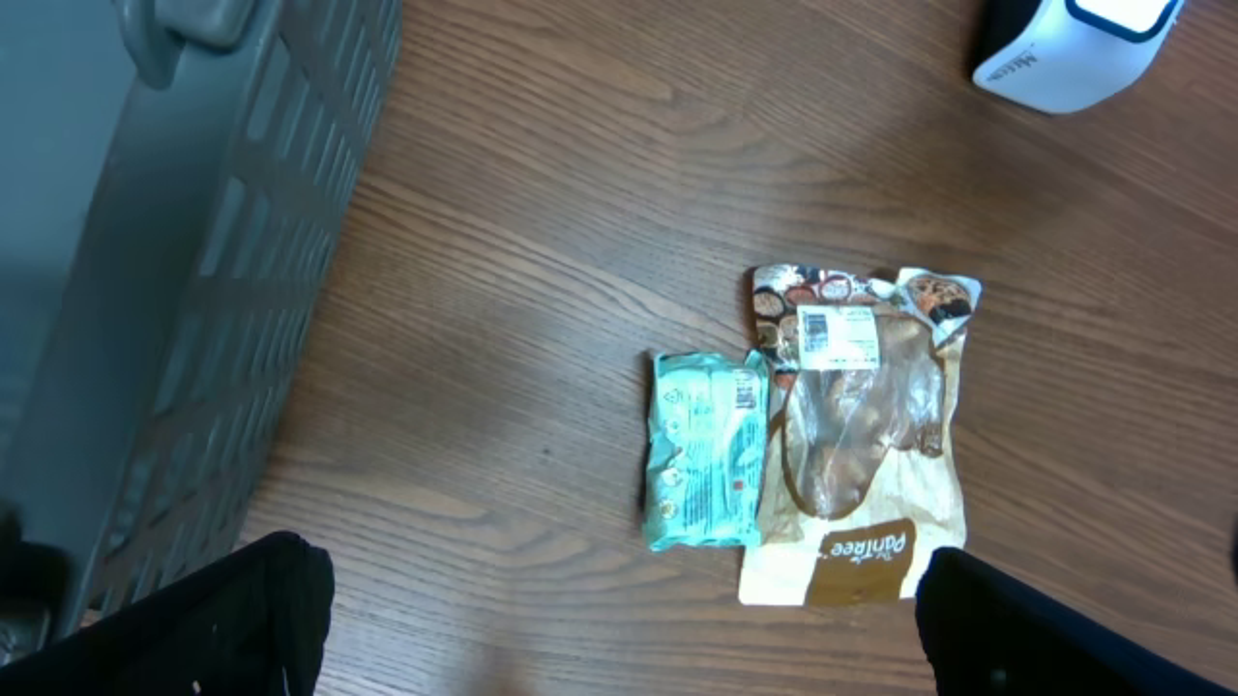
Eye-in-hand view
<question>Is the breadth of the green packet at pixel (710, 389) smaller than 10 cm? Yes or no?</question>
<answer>Yes</answer>
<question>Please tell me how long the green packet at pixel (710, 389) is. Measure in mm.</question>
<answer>~115 mm</answer>
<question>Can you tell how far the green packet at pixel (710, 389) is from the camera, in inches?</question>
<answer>~15.0 in</answer>
